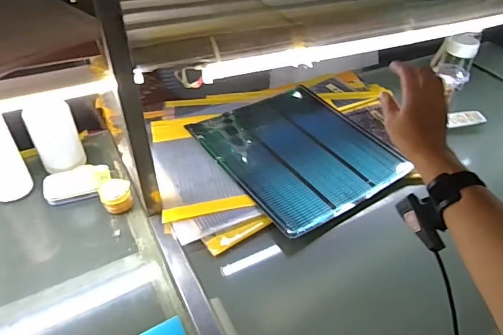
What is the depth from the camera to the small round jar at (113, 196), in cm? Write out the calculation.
Opposite edges: (115, 178), (115, 214)
Actual span across the line of sight: about 6.7 cm
Apparent span = 214 - 178 = 36 px
Focal length: about 410 px
Distance from the camera = focal length * actual span / apparent span = 410 * 6.7 / 36 = 76.3 cm
